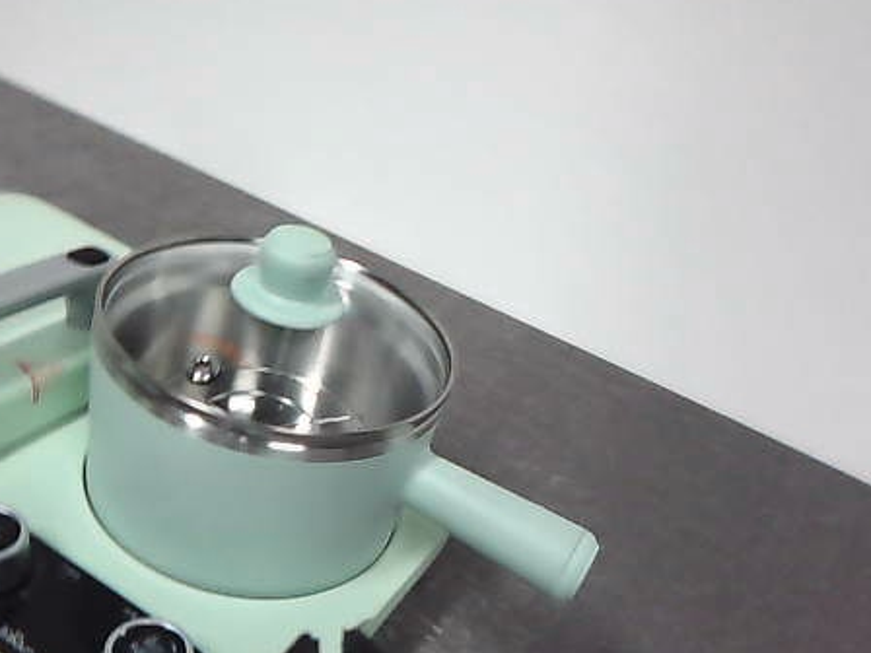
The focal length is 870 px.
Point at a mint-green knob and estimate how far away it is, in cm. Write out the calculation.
Position in the image: (286, 290)
Edge pixels: (287, 226), (287, 327)
Span in pixels = 327 - 226 = 101 px
Real span ≈ 4.2 cm
Distance = focal length * real span / span in pixels = 870 * 4.2 / 101 = 36.2 cm
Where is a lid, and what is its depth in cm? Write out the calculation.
Position in the image: (275, 348)
Edge pixels: (97, 312), (449, 364)
Span in pixels = sqrt((449 - 97)^2 + (364 - 312)^2) = 356 px
Real span ≈ 15.3 cm
Distance = focal length * real span / span in pixels = 870 * 15.3 / 356 = 37.4 cm
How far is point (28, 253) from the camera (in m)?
0.488
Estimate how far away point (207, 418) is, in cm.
32.2
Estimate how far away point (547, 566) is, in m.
0.349
